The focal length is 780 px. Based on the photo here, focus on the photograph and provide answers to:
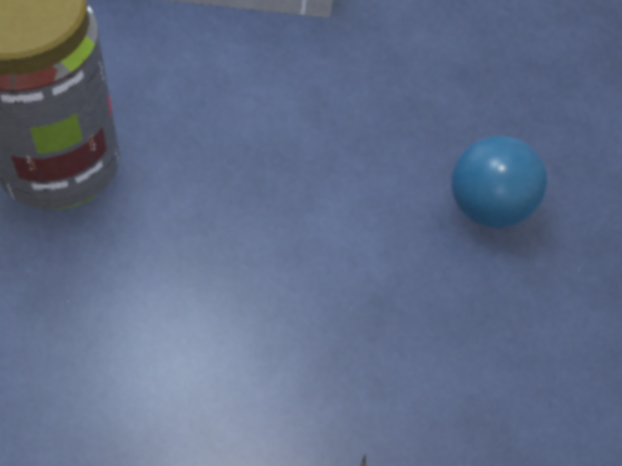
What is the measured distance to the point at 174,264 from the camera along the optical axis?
0.47 metres

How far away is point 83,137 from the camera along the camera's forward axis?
0.44m

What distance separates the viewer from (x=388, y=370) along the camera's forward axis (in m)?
0.45

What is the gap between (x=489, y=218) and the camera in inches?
18.84

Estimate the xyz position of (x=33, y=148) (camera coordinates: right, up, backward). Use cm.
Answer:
(-15.5, 4.7, -42.6)

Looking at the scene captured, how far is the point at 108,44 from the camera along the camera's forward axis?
1.854ft

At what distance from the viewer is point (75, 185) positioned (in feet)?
1.52

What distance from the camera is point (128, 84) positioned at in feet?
1.79

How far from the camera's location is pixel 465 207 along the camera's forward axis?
483 millimetres

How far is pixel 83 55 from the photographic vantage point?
1.314 feet
